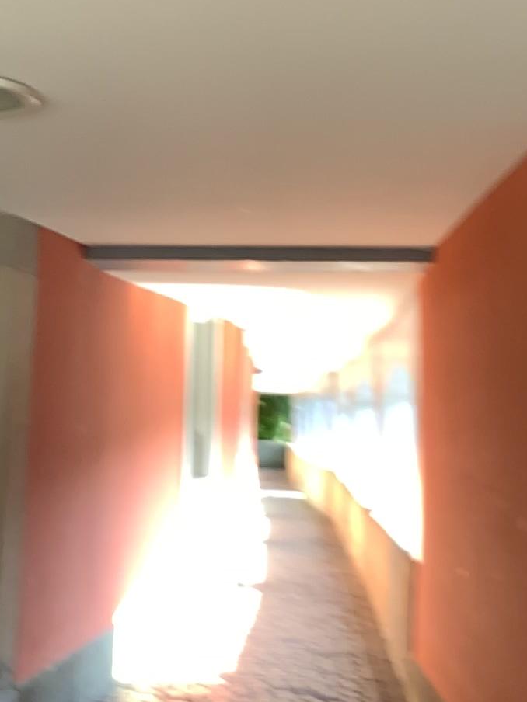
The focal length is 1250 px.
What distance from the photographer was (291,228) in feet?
15.4

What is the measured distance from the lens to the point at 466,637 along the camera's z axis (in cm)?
422

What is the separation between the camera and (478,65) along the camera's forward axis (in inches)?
102

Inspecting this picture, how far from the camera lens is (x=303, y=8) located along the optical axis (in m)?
2.25

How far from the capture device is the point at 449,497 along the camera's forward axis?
4336mm

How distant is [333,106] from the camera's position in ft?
9.70

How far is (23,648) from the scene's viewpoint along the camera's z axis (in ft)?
16.5

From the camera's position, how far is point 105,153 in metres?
3.51

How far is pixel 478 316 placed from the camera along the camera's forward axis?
406 centimetres
